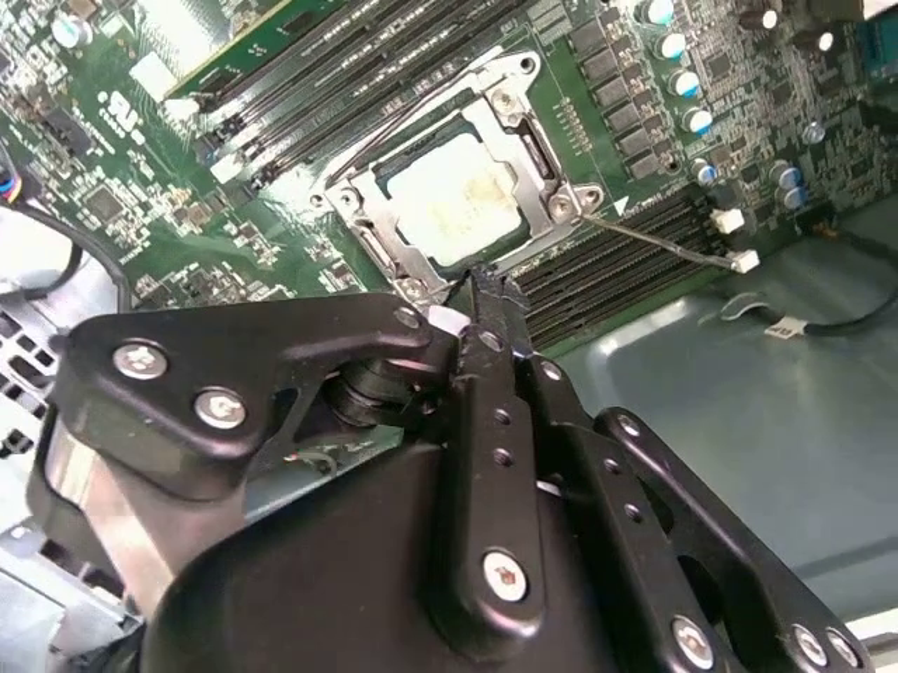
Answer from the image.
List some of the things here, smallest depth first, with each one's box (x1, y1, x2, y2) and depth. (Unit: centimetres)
1. black memory slot: [216, 0, 404, 107]; 18.6 cm
2. blue silver capacitor: [668, 69, 700, 98]; 19.1 cm
3. black memory slot: [240, 0, 477, 156]; 19.6 cm
4. black cable: [746, 227, 898, 336]; 19.7 cm
5. blue silver capacitor: [682, 108, 713, 136]; 19.8 cm
6. white plastic connector: [711, 209, 745, 234]; 20.7 cm
7. blue silver capacitor: [690, 158, 718, 186]; 20.8 cm
8. blue silver capacitor: [769, 160, 803, 191]; 20.8 cm
9. green motherboard: [0, 0, 894, 308]; 20.9 cm
10. black memory slot: [251, 0, 530, 189]; 21.0 cm
11. blue silver capacitor: [776, 186, 808, 210]; 21.3 cm
12. white plastic connector: [727, 248, 760, 273]; 21.6 cm
13. black cable: [0, 200, 132, 313]; 22.4 cm
14. black cable: [0, 244, 84, 301]; 23.7 cm

